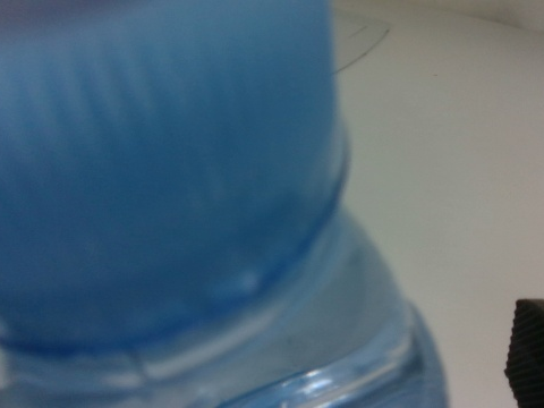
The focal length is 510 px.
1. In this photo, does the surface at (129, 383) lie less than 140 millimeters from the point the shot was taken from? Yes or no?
No.
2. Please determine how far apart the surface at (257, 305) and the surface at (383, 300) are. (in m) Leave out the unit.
0.053
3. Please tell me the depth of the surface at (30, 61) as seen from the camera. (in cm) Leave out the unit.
27.9
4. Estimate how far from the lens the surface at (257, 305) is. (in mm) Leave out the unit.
215
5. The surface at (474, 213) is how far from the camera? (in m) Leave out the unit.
0.221
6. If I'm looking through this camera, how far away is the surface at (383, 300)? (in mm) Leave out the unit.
197
